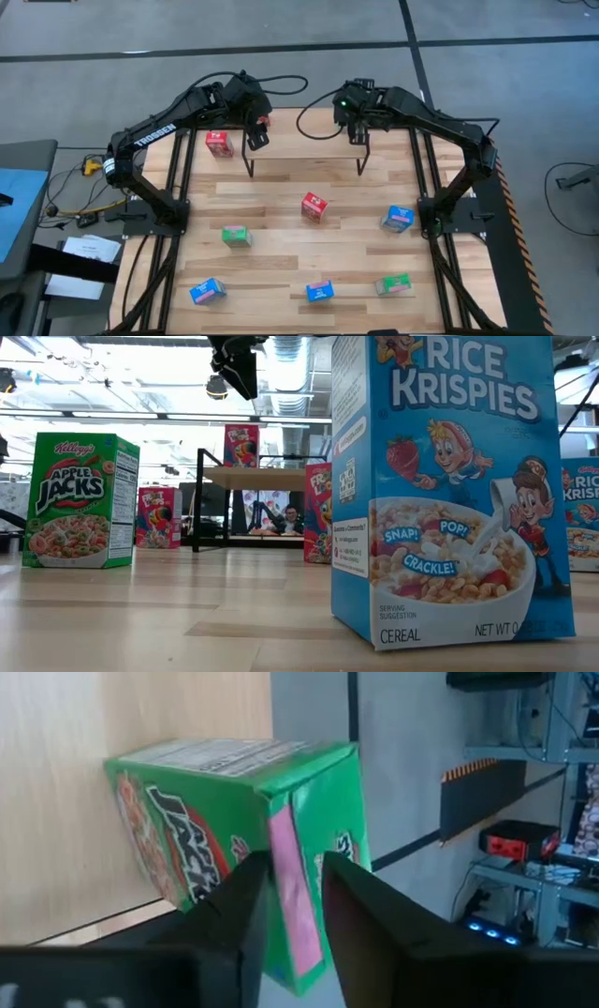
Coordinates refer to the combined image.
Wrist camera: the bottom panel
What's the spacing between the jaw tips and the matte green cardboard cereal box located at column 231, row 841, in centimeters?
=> 2.5 centimeters
